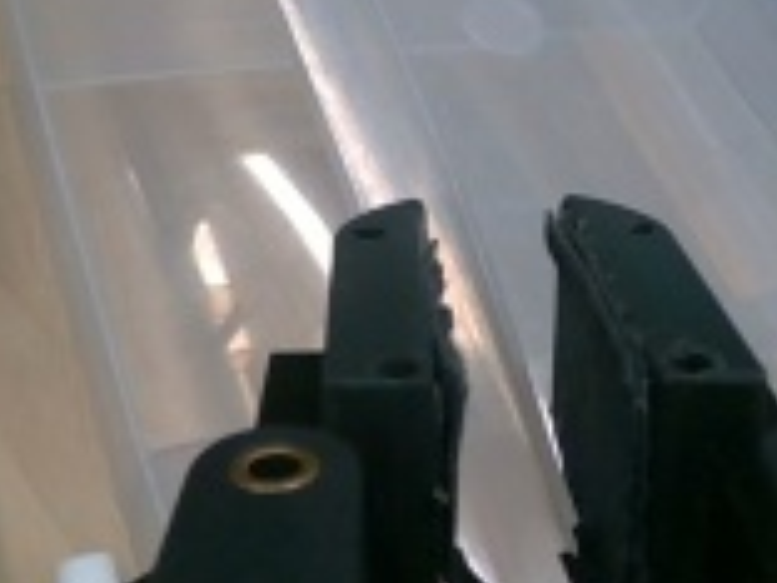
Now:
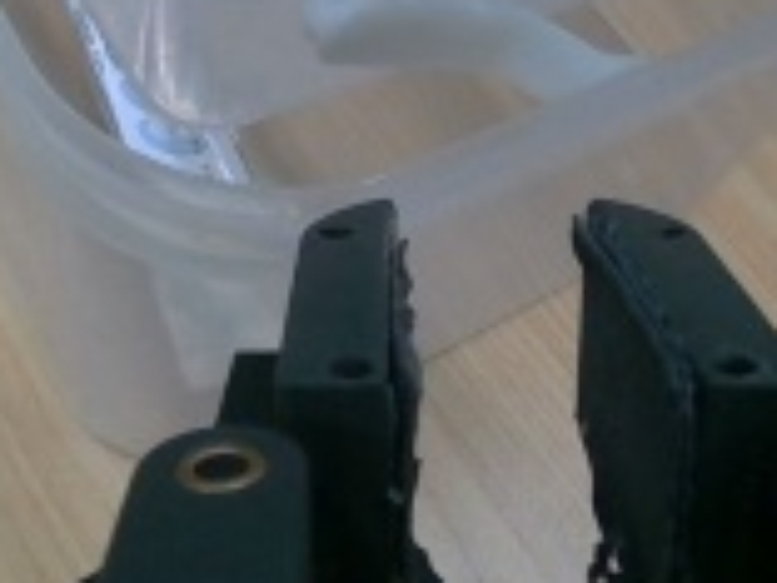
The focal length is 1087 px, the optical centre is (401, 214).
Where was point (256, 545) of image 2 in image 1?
on the gripper
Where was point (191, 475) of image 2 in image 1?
on the gripper
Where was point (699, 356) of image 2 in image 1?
on the gripper
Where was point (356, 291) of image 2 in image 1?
on the gripper
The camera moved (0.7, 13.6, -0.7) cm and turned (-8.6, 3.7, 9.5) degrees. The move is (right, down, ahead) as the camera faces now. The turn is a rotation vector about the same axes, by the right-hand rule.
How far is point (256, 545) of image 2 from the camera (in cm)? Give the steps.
In image 1: it moves with the camera, so can't triangulate
Depth ≈ 6.3 cm
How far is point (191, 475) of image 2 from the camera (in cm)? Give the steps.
In image 1: it moves with the camera, so can't triangulate
Depth ≈ 6.9 cm
